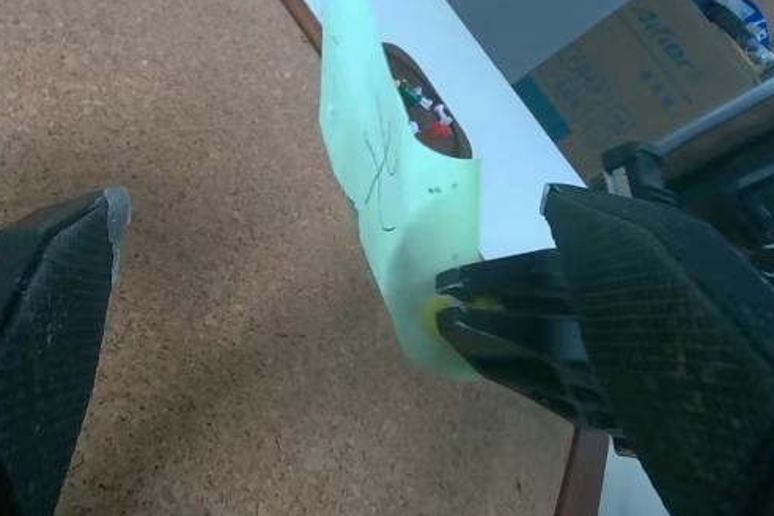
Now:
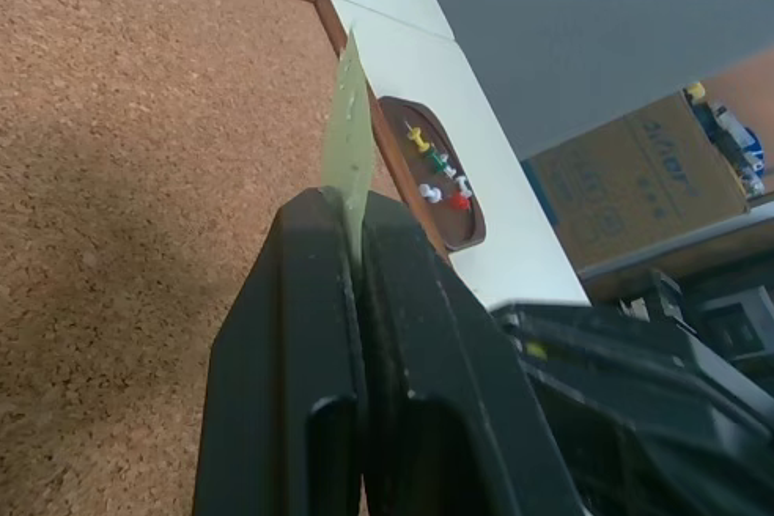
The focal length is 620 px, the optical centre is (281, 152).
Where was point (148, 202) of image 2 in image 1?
[115, 186]
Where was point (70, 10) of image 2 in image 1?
[10, 26]
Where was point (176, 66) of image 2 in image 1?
[124, 57]
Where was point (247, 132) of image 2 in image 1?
[205, 105]
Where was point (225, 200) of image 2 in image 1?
[192, 171]
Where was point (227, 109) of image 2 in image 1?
[181, 87]
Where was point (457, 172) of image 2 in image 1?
[433, 102]
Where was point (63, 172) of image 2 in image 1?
[28, 174]
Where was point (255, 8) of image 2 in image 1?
out of view
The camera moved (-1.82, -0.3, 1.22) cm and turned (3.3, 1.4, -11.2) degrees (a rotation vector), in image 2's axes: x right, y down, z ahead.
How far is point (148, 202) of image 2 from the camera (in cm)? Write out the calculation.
Same point in image 1: (115, 186)
Lens distortion: small
Corrected for the turn = (115, 186) rotated by (-3.3, -1.4, 11.2) degrees = (91, 187)
Disparity in x = 91 − 148 = -57 px
Pixels from centre = 91 − 281 = -190 px
Depth = (focal length × move right − pixels from centre × move ahead) / disparity = (620 × (-1.82) − (-190) × 1.22) / (-57) = (-1128.4 − (-231.8)) / (-57) = -896.6 / (-57) = 15.7 cm
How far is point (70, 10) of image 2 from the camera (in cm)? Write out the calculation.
Same point in image 1: (10, 26)
Lens distortion: small
Corrected for the turn = (10, 26) rotated by (-3.3, -1.4, 11.2) degrees = (22, 10)
Disparity in x = 22 − 70 = -48 px
Pixels from centre = 22 − 281 = -259 px
Depth = (focal length × move right − pixels from centre × move ahead) / disparity = (620 × (-1.82) − (-259) × 1.22) / (-48) = (-1128.4 − (-315.98)) / (-48) = -812.42 / (-48) = 16.9 cm
